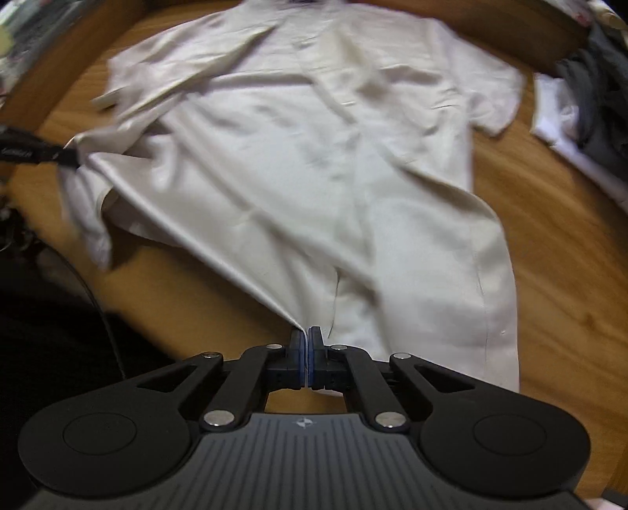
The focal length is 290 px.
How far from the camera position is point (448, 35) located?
29.7 centimetres

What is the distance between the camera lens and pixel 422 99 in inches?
10.64

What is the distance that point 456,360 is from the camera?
18.1 cm

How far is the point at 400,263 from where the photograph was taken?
8.00 inches

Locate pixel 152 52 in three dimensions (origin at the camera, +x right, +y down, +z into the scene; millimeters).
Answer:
(-292, -382, 350)

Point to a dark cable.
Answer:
[103, 315]

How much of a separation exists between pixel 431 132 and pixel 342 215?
142 millimetres

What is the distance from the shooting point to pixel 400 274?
0.657ft

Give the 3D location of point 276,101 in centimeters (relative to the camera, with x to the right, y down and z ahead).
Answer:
(-4.5, -18.8, 29.2)

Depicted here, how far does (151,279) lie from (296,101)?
0.245 meters

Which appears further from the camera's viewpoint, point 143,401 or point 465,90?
point 465,90

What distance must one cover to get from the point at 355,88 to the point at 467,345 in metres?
0.275

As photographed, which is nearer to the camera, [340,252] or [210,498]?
[210,498]

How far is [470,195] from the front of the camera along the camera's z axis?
21.7cm

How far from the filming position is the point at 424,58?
28.2 cm

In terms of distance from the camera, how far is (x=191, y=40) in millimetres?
357

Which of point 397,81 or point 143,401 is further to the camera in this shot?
point 397,81

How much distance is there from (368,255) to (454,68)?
0.972ft
